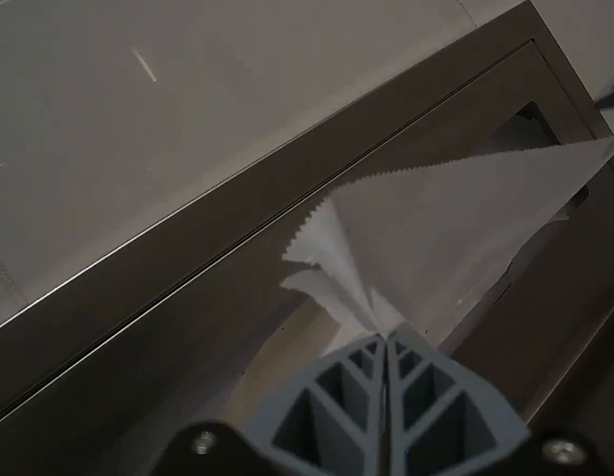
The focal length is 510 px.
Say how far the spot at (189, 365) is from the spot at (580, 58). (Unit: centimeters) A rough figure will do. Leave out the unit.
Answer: 35
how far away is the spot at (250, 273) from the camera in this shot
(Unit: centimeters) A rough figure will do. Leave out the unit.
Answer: 23
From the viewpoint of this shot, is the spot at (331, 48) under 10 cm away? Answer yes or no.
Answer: no
